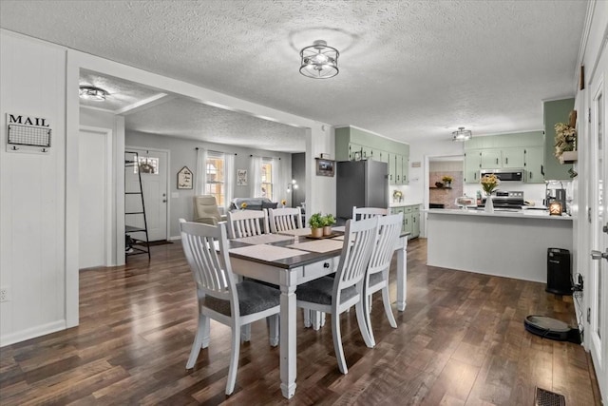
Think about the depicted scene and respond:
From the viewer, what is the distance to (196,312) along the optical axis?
3078 mm

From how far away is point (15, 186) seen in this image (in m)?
2.51

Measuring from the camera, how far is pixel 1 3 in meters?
2.13

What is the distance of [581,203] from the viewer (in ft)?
8.69

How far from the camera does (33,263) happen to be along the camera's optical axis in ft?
8.50

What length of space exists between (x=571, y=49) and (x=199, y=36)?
3.03m

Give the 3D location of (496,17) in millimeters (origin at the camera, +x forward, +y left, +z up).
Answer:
(2262, -1320, 1271)

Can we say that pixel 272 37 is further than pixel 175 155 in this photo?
No

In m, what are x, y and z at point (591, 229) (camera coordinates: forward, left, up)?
(2.18, -1.90, -0.18)

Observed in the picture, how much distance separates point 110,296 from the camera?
3.53 meters

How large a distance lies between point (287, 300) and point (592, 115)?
2.33 metres

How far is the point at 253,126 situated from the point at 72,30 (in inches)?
153

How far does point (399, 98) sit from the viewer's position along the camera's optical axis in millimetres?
4203

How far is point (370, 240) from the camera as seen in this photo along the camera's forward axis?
2244 mm

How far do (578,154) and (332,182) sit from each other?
3724 mm

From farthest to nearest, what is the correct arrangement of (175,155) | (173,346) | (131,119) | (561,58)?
(175,155)
(131,119)
(561,58)
(173,346)

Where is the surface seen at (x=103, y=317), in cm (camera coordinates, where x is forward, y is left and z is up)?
(296, 180, -102)

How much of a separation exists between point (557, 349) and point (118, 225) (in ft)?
17.6

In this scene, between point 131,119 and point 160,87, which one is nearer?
point 160,87

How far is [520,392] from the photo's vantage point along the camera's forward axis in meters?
1.87

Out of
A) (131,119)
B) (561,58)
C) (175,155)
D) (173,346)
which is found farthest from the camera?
(175,155)

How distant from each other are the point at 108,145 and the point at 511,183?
23.8 ft
